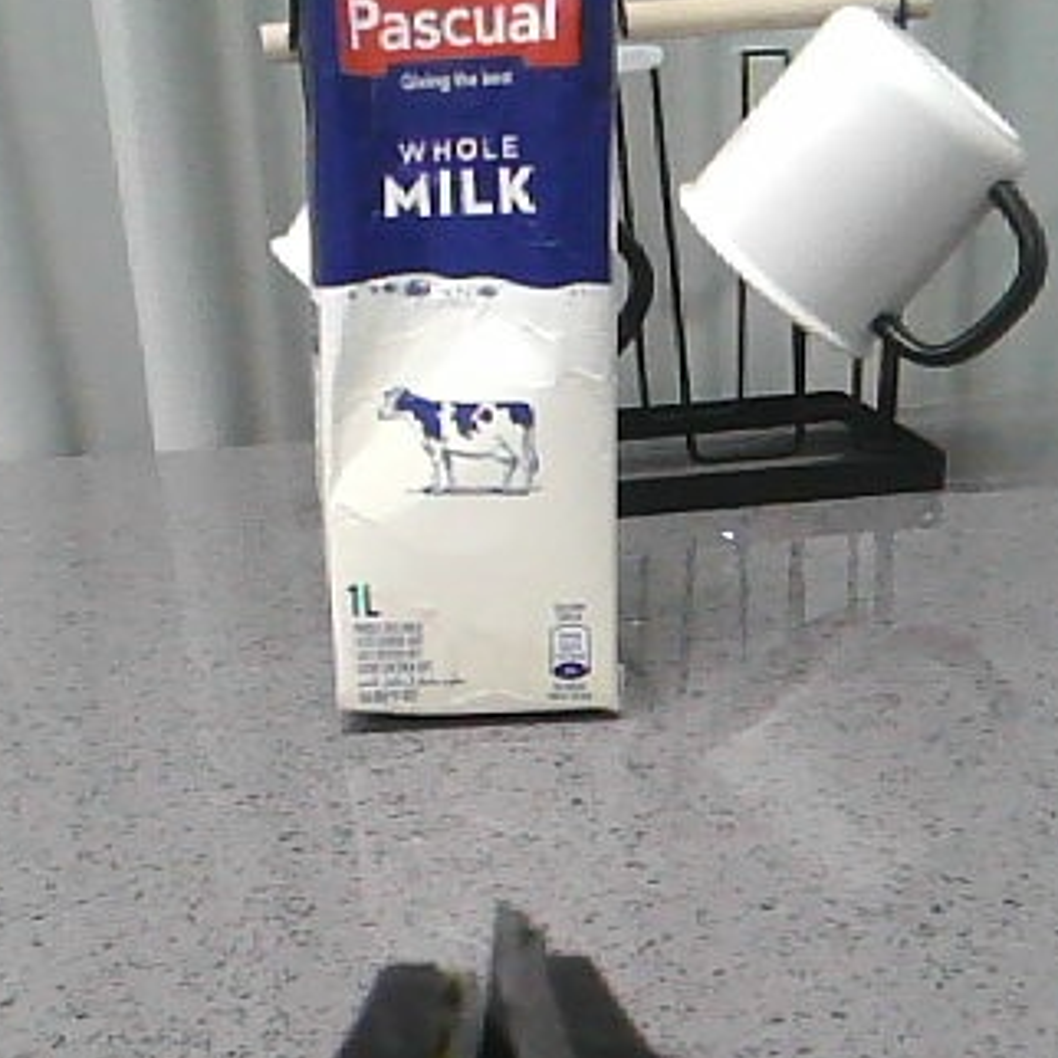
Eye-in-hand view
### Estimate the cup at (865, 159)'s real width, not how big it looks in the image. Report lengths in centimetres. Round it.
about 11 cm

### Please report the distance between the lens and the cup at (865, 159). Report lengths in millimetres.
about 535 mm

